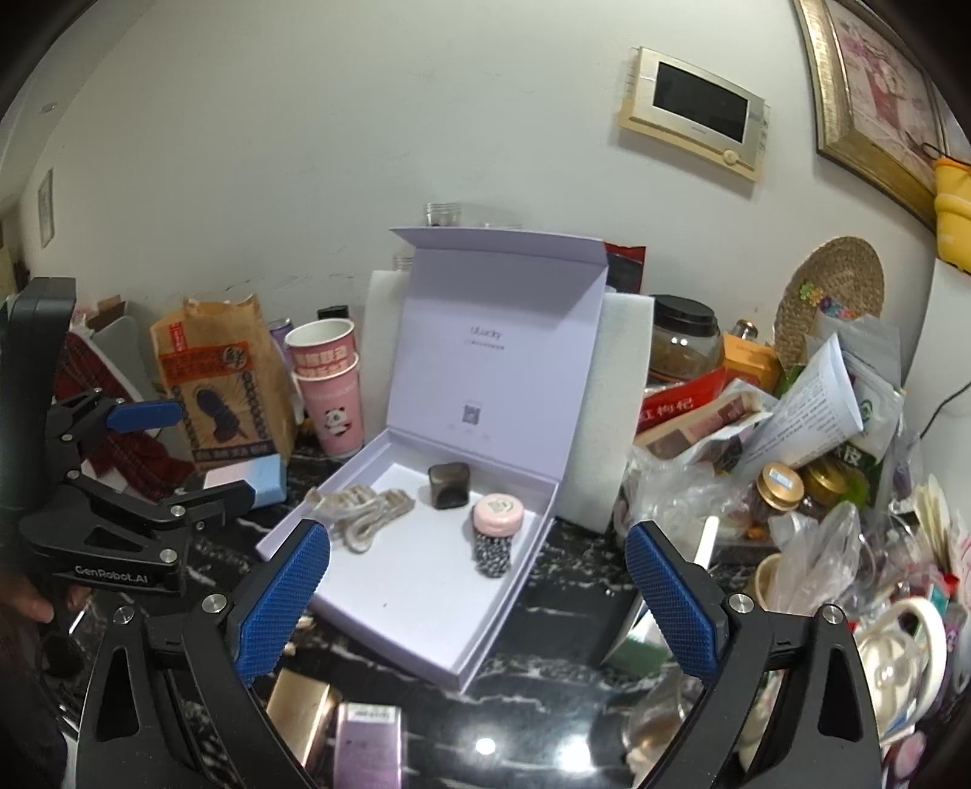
width of the round pink compact at x=497, y=516, in cm? Reply in plain English. 4.9 cm
What's the distance from my viewpoint to the round pink compact at x=497, y=516, in cm? Reply in plain English. 34.9 cm from the camera.
Where along the depth axis is the box at x=500, y=313, counting from the camera, in cm? Reply in plain English. Its depth is about 37.7 cm.
